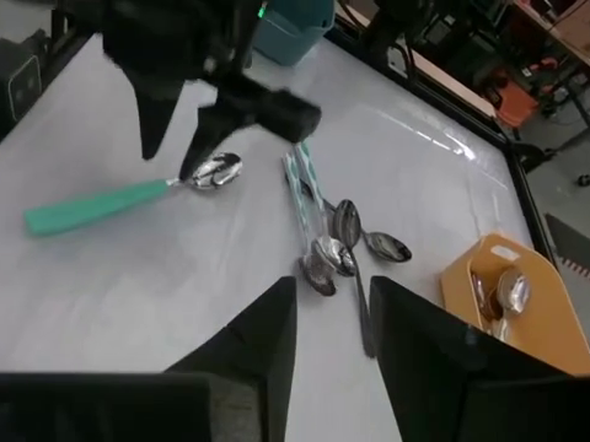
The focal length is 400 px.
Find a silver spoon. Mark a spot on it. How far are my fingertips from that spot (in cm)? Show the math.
Where the fingertips would meet: at (332, 290), depth ≈ 10.9 cm
Silver spoon: at (54, 219), depth ≈ 28.4 cm
Forward = object depth - fingertip depth = 28.4 - 10.9 = 17.5 cm
Right of the fingertips ≈ -18.2 cm
Down from the fingertips ≈ -2.1 cm
Total distance = √(forward² + right² + down²) = √(17.5² + (-18.2)² + (-2.1)²) = 25.3 cm
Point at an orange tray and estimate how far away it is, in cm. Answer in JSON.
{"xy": [546, 333], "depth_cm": 48.0}
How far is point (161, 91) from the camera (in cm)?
28.8
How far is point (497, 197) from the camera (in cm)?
70.1
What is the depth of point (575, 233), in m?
3.103
